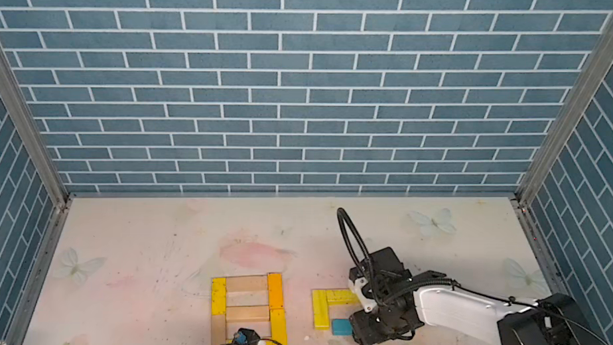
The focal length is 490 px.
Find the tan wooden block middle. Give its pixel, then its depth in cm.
(219, 326), 98.9 cm
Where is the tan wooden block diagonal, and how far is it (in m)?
(233, 312), 1.011 m
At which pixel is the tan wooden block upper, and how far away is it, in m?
(235, 284), 1.056 m
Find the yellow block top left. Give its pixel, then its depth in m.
(219, 286), 1.044 m
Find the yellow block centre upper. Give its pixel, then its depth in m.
(278, 322), 0.994 m
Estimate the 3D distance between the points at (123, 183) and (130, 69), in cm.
33.5
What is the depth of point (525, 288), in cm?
107.7
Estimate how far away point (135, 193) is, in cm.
129.1
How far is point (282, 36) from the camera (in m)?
0.949
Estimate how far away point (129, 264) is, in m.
1.107
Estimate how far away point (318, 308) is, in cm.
101.7
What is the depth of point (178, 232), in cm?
116.3
